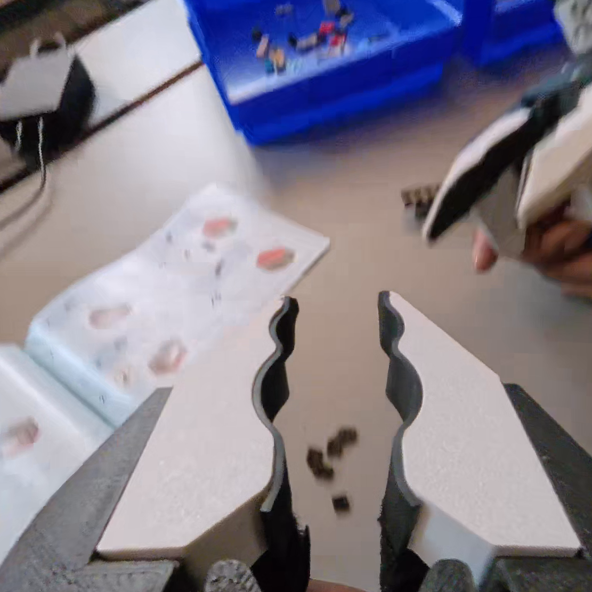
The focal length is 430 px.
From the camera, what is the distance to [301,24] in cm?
50.8

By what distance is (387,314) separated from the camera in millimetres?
124

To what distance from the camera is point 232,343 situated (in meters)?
0.110

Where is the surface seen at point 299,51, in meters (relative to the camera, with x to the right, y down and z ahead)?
(0.009, -0.243, 0.476)

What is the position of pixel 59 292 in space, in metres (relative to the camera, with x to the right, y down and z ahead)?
(-0.176, 0.003, 0.350)

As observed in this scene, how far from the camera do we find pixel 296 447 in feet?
0.790

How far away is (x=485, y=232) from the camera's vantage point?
21.3 centimetres

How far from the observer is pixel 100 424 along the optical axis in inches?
10.39

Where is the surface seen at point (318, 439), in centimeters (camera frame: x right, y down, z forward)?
(1.5, 8.6, 24.0)

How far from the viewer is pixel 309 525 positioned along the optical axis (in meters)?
0.214

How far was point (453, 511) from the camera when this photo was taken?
0.062m

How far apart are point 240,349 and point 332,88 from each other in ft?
1.043

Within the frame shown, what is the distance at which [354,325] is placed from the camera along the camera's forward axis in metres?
0.279
